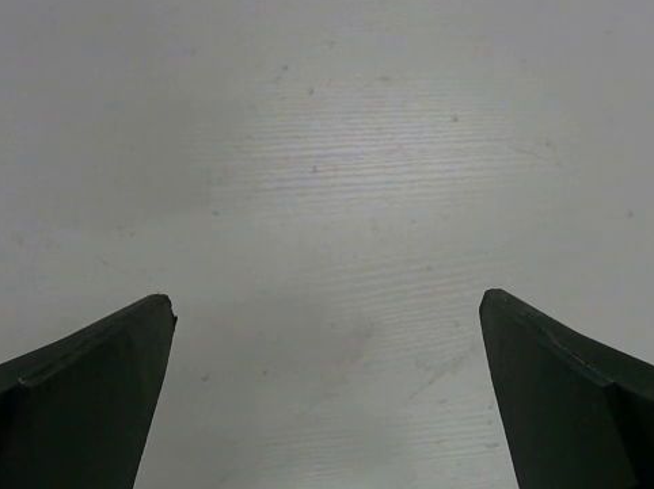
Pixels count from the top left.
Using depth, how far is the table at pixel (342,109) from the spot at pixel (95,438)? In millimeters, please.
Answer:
roughly 233 mm
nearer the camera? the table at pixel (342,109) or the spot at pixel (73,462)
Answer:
the spot at pixel (73,462)
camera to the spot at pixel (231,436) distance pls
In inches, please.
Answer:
roughly 11.7 in
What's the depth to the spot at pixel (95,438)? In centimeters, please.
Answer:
roughly 10.6 cm
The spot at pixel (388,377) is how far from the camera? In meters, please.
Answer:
roughly 0.305 m
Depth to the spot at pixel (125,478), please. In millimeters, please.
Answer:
roughly 120 mm
